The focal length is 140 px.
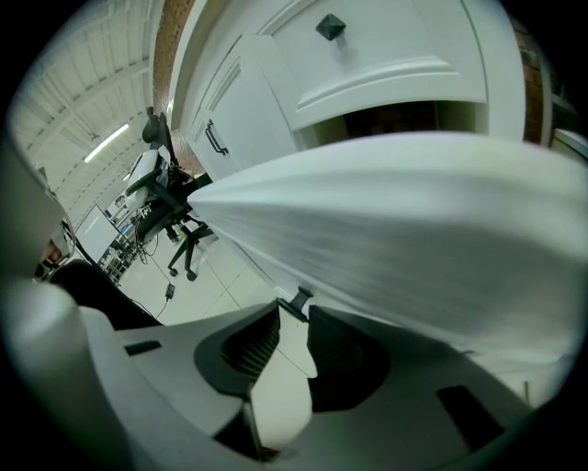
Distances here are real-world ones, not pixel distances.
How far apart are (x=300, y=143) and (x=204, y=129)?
0.400 m

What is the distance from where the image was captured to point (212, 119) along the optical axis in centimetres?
31.0

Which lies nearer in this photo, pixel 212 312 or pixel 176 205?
pixel 212 312

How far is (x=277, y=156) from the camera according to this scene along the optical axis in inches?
11.30

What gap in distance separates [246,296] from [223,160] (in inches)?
20.86

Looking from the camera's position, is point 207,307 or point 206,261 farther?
point 206,261

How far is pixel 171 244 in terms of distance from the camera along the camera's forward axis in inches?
56.71

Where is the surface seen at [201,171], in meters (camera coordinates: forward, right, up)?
(1.657, -1.295, 0.845)

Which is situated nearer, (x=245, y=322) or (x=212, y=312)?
(x=245, y=322)

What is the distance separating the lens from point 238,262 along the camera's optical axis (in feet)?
2.261

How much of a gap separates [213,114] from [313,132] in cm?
30.6

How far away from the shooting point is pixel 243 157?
361 mm

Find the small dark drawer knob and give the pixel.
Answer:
(296,301)

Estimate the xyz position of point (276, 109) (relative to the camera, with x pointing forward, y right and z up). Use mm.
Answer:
(203, -33, 219)

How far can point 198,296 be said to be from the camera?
2.064 feet

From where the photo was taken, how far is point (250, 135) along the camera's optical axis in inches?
11.18

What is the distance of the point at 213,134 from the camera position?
1.178 feet

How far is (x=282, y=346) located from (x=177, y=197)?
35.11 inches
